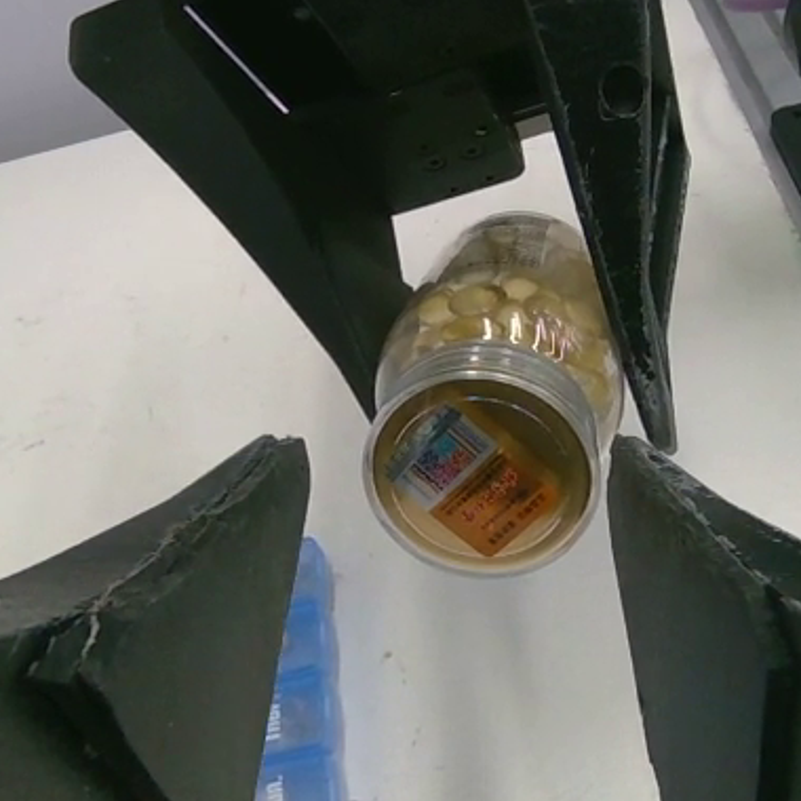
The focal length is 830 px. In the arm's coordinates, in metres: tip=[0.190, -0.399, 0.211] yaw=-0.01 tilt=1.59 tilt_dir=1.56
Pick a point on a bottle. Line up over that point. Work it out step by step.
Bottle: pixel (500, 382)
Going straight down, the gripper lands at: (592, 754)
Gap right in the picture ≈ 0.014 m, after correcting for the viewing angle (in raw pixels, the point is left of the landing spot)
Gap up in the picture ≈ -0.001 m
Picture right, in the arm's axes = (cos(yaw), sin(yaw)) = (cos(-0.01), sin(-0.01)) = (1.000, -0.010)
Picture up, in the arm's axes = (-sin(yaw), cos(yaw)) = (0.010, 1.000)
Move = gap right * picture right + gap up * picture up = 0.014 * (1.000, -0.010) + (-0.001) * (0.010, 1.000) = (0.014, -0.001) m
Goal = tip + move = (0.190, -0.399) + (0.014, -0.001) = (0.204, -0.400) m
Distance to move = sqrt(0.014^2 + (-0.001)^2) = 0.014 m
Lined up before moving (within 0.02 m)? 0.014 < 0.02, so yes
